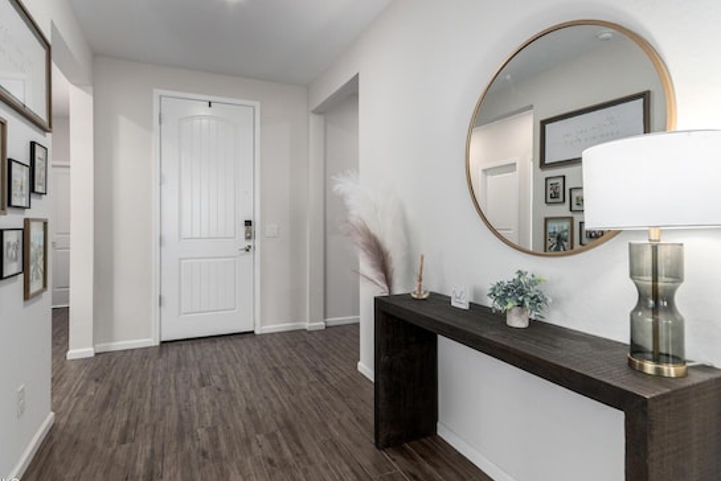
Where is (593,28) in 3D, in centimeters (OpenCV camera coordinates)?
(81, -74, 137)

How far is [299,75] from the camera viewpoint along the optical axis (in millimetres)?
3924

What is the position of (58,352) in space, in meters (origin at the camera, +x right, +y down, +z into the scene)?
(-2.77, 1.02, 3.56)

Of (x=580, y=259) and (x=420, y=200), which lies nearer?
(x=580, y=259)

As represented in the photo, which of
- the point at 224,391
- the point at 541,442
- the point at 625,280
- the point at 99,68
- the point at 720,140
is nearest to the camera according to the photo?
the point at 720,140

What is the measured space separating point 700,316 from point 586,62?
899mm

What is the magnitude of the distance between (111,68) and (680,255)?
4.24m

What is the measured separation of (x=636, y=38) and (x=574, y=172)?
45 centimetres

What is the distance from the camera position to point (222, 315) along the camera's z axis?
4.01 m

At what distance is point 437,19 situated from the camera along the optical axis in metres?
2.16

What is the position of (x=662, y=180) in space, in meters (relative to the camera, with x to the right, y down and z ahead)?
(0.71, -0.14, 0.95)

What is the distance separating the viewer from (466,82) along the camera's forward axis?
1961mm

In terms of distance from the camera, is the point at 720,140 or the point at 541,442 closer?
the point at 720,140

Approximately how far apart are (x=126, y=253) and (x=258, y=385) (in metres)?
1.85

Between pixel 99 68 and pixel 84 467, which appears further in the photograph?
pixel 99 68

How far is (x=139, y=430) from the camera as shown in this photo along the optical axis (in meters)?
2.23

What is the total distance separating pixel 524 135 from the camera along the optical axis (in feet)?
5.42

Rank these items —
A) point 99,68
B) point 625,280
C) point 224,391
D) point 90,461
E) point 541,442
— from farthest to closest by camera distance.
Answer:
point 99,68, point 224,391, point 90,461, point 541,442, point 625,280

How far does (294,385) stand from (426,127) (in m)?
1.99

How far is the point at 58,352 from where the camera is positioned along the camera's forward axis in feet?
11.7

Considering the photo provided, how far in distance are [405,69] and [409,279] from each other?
1.34 m

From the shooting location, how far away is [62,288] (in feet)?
18.4

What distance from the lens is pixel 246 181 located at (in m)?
4.05
